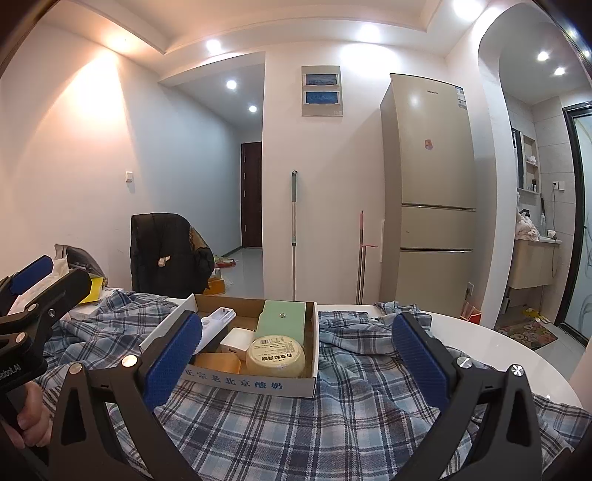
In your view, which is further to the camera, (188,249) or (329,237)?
(329,237)

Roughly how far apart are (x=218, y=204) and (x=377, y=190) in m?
2.743

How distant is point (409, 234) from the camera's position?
3.764 ft

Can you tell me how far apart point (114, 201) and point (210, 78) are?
1722mm

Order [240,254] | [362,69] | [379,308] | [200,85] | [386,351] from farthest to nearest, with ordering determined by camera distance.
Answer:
[240,254] > [200,85] > [362,69] > [379,308] > [386,351]

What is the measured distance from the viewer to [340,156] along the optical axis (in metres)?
1.580

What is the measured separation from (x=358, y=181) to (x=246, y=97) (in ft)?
7.294

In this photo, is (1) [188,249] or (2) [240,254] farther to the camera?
(2) [240,254]

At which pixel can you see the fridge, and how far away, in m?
(431, 192), 1.075 m

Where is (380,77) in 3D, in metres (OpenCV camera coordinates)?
(0.704, -1.390, 1.388)

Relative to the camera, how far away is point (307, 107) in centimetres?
154.2

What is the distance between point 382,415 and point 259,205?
173.45 inches

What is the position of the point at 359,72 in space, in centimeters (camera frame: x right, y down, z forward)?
(53.1, -143.6, 140.6)

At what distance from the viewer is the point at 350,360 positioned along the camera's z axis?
289mm

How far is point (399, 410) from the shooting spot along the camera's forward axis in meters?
0.176

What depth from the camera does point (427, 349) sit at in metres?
0.070

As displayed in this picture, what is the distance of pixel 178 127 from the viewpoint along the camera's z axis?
7.392 ft

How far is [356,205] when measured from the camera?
1.621m
